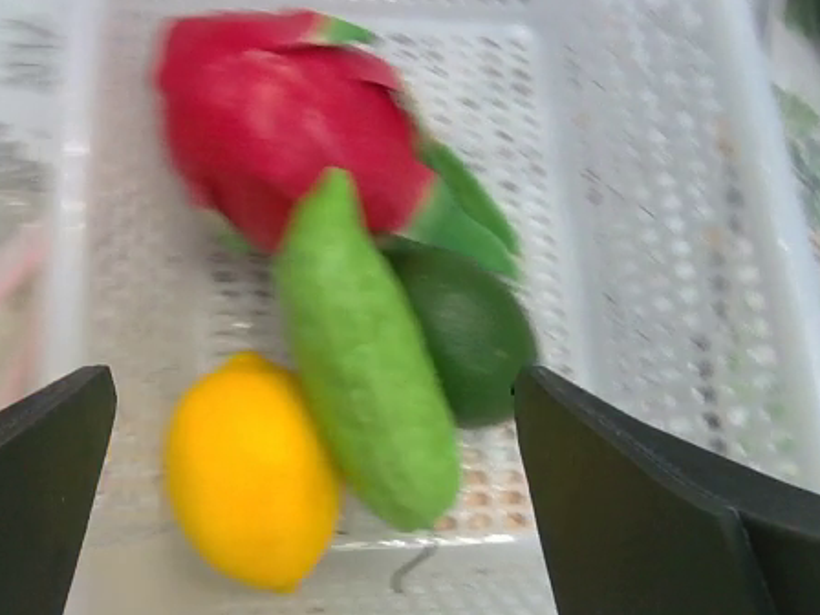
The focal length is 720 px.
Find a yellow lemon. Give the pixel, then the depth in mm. 249,469, 257 mm
